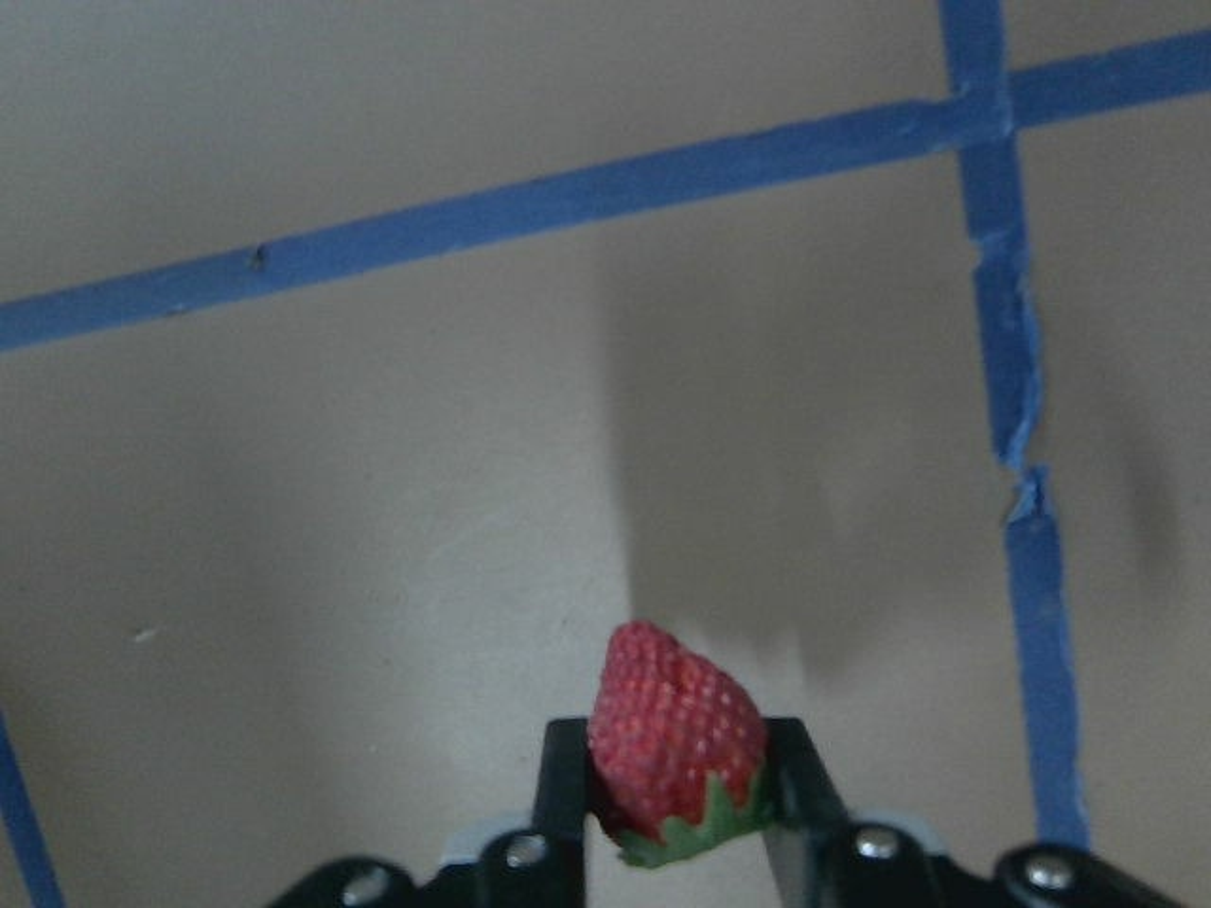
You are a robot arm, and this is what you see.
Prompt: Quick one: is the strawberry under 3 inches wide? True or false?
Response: true

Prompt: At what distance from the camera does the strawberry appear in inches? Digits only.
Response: 5.2

